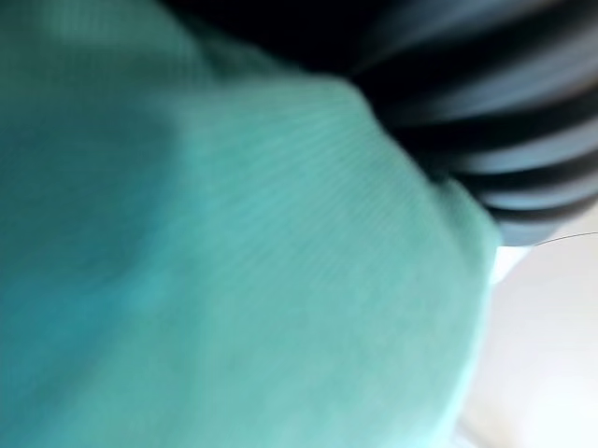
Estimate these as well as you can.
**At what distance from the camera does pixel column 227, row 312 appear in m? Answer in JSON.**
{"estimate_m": 0.054}

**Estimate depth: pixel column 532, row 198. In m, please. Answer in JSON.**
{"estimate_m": 0.071}

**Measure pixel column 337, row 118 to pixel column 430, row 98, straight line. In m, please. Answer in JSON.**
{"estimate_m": 0.020}

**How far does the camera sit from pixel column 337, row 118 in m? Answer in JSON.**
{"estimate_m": 0.062}

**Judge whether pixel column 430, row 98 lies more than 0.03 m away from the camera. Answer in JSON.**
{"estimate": true}

